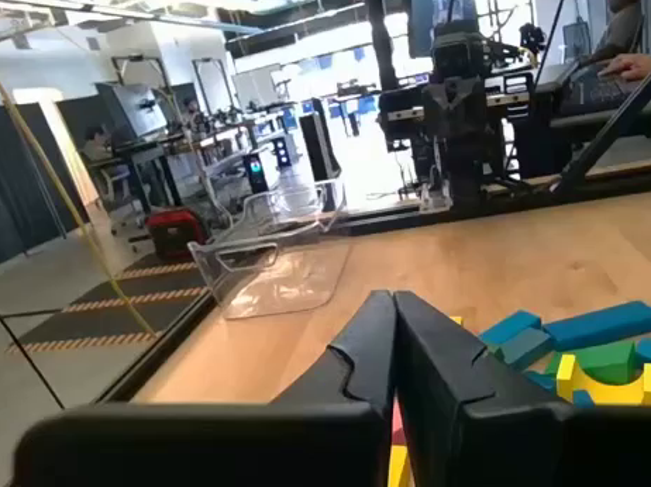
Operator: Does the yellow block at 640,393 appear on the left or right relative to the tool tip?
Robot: Right
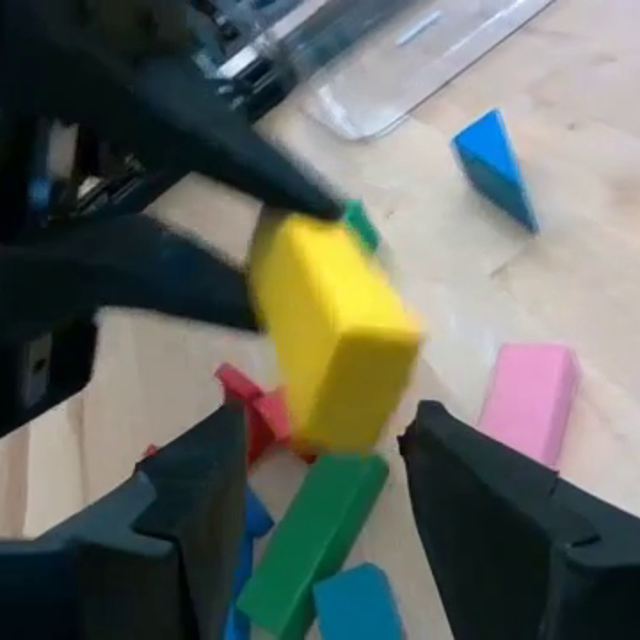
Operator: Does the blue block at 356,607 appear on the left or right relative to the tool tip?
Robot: Right
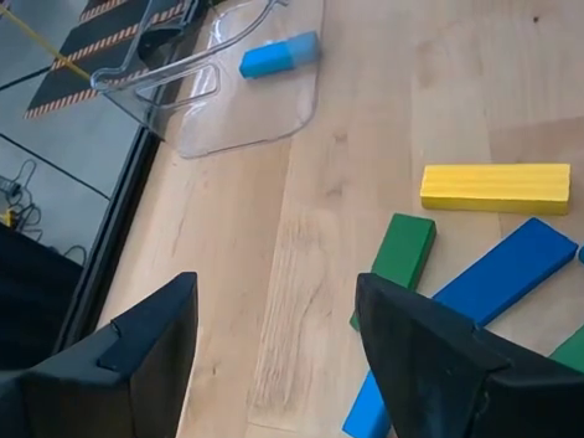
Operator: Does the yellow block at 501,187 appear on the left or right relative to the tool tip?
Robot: Right
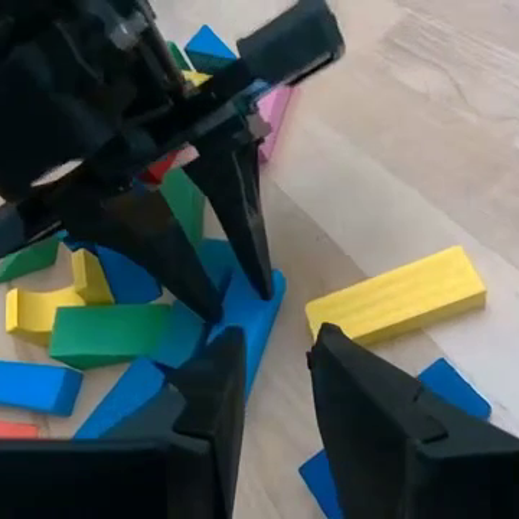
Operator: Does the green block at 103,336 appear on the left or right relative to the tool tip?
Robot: Left
